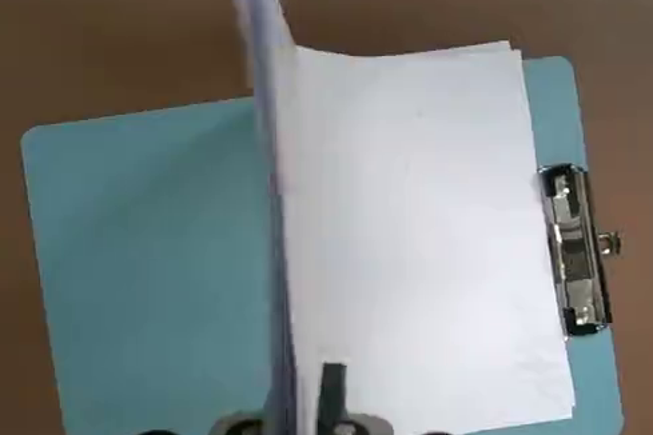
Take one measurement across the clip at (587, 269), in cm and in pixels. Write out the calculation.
Physical size ≈ 9.5 cm
Edge pixels: (572, 164), (597, 332)
Size in the image = √((597 - 572)² + (332 - 164)²) = 170 px
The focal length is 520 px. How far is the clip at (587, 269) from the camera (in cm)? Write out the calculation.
Distance = focal length × physical size / size in the image = 520 × 9.5 / 170 = 29.1 cm
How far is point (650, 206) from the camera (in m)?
0.297
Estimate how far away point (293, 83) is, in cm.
27.8
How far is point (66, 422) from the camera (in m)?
0.275
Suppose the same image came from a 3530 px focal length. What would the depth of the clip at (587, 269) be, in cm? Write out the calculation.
Distance = focal length × physical size / size in the image = 3530 × 9.5 / 170 = 197.3 cm
